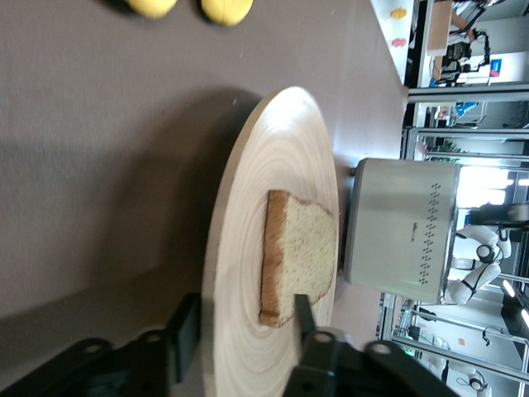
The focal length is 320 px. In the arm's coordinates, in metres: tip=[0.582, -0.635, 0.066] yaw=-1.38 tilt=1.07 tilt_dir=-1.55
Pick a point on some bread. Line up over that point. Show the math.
Bread: at (302, 251)
Where the gripper would land: (152, 292)
Error right in the picture ≈ 0.140 m
Error up in the picture ≈ -0.017 m, ignoring height (the point only appears above the landing spot because of the viewpoint)
Picture right, in the arm's axes = (cos(yaw), sin(yaw)) = (cos(-1.38), sin(-1.38)) = (0.190, -0.982)
Picture up, in the arm's axes = (-sin(yaw), cos(yaw)) = (0.982, 0.190)
Move = error right × picture right + error up × picture up = 0.140 × (0.190, -0.982) + (-0.017) × (0.982, 0.190) = (0.010, -0.141) m
New position = tip + move = (0.582, -0.635) + (0.010, -0.141) = (0.592, -0.776) m
Distance to move = √(0.010² + (-0.141)²) = 0.141 m
Already lined up (within 0.02 m)? 0.141 ≥ 0.02, so no
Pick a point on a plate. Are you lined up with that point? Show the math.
Plate: at (248, 207)
Where the gripper would land: (152, 292)
Error right in the picture ≈ 0.074 m
Error up in the picture ≈ 0.040 m
Picture right, in the arm's axes = (cos(yaw), sin(yaw)) = (cos(-1.38), sin(-1.38)) = (0.190, -0.982)
Picture up, in the arm's axes = (-sin(yaw), cos(yaw)) = (0.982, 0.190)
Move = error right × picture right + error up × picture up = 0.074 × (0.190, -0.982) + 0.040 × (0.982, 0.190) = (0.053, -0.065) m
New position = tip + move = (0.582, -0.635) + (0.053, -0.065) = (0.635, -0.700) m
Distance to move = √(0.053² + (-0.065)²) = 0.084 m
Lined up (within 0.02 m)? 0.084 ≥ 0.02, so no
